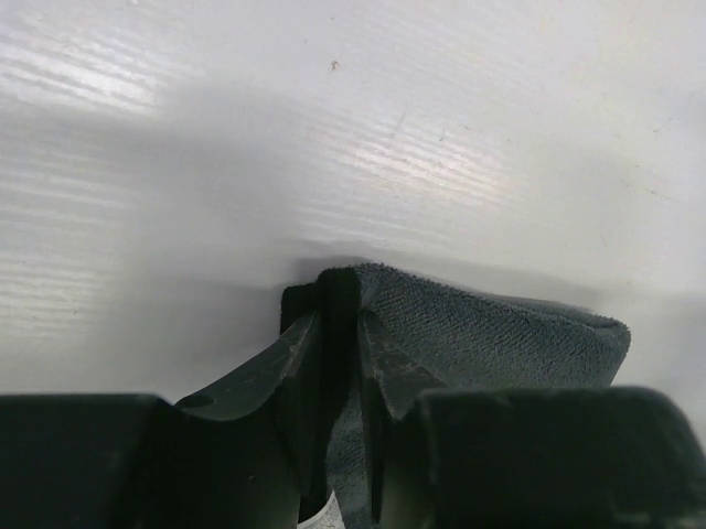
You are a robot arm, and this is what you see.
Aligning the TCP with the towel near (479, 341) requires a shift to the right.
